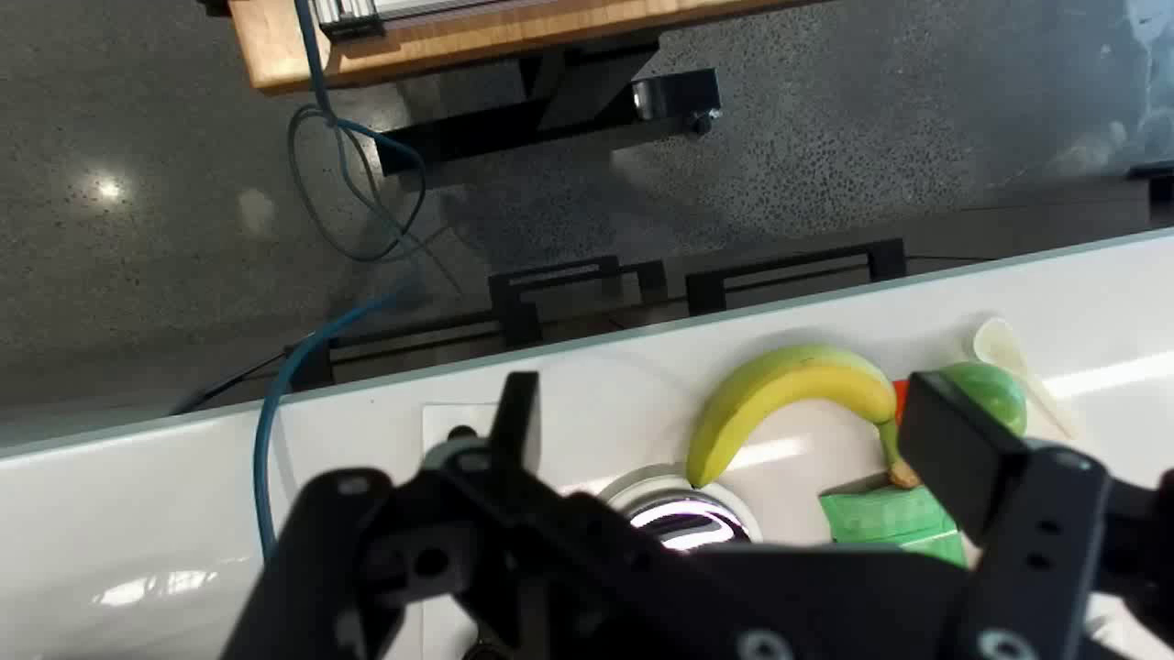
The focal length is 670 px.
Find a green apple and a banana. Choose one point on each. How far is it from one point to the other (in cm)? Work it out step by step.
Green apple: at (984, 381), depth ≈ 50.5 cm
Banana: at (804, 369), depth ≈ 49.2 cm
Difference in the image plane ≈ 13.9 cm
Depth difference = 50.5 - 49.2 = 1.3 cm
Straight-line distance = √(difference in the image plane² + depth difference²) = √(13.9² + 1.3²) = 14.0 cm
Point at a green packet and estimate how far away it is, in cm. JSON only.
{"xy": [891, 514], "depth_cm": 52.6}
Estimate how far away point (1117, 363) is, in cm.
57.6
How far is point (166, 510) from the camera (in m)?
0.457
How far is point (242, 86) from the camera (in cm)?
122.2
